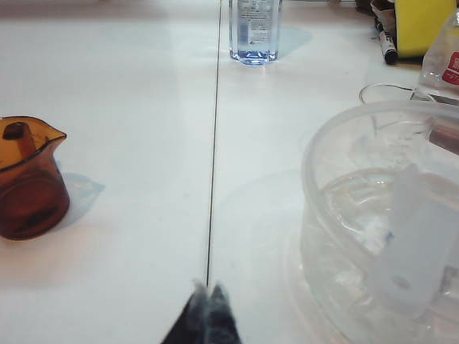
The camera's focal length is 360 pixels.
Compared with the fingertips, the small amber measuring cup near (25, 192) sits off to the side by 5.0 in to the left.
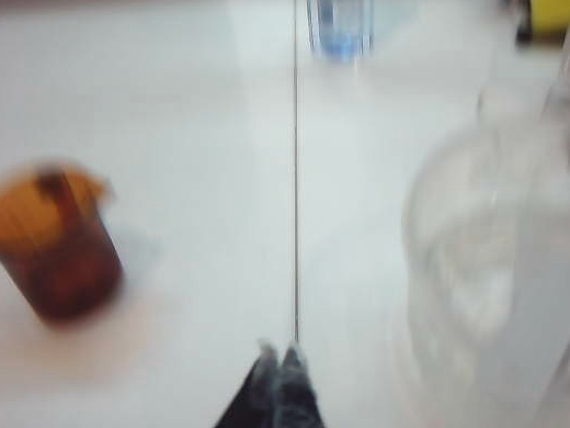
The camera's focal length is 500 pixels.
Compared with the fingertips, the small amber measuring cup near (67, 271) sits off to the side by 4.9 in to the left.
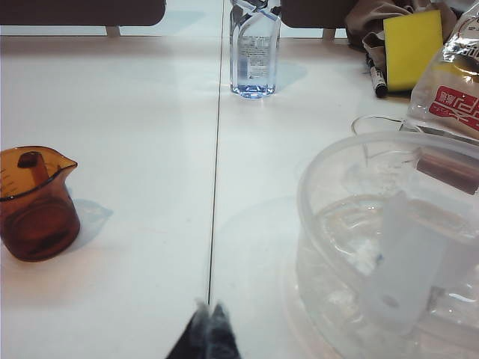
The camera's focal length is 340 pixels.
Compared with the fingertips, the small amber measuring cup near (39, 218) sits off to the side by 5.0 in to the left.
